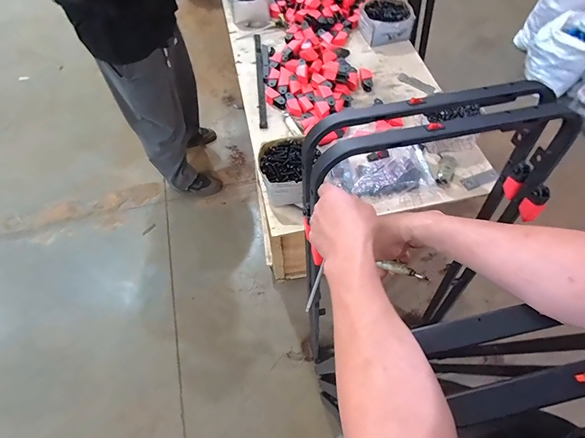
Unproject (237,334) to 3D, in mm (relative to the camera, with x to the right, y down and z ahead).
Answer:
(-231, 482, 1374)

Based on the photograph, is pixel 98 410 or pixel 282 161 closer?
pixel 282 161

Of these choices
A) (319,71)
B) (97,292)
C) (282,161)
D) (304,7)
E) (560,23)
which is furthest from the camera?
(560,23)

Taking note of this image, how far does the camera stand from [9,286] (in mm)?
1531

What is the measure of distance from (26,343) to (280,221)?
136.6 centimetres

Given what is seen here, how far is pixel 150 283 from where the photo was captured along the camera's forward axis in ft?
5.115

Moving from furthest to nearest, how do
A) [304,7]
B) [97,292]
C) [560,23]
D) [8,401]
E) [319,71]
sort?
[560,23] → [97,292] → [8,401] → [304,7] → [319,71]

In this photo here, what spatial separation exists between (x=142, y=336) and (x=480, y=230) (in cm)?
140.2

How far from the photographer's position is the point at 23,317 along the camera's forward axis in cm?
145.7

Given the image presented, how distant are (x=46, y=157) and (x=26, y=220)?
0.425m

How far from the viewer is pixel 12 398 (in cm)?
127.3

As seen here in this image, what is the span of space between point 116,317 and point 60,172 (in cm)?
90.5

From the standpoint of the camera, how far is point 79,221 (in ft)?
5.528

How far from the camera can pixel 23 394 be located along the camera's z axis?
1293mm

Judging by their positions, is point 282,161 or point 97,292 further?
point 97,292

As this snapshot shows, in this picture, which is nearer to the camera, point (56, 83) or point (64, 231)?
point (64, 231)

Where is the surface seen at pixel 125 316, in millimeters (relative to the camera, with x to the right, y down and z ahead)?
(-733, 430, 1450)

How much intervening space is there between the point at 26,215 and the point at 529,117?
6.795 ft

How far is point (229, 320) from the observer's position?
1.393m

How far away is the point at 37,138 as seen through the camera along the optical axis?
1968 mm

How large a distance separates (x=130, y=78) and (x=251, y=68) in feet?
1.557

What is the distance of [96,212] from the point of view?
5.572 feet

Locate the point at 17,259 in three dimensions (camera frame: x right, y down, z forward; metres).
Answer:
(-1.318, 0.196, 1.584)
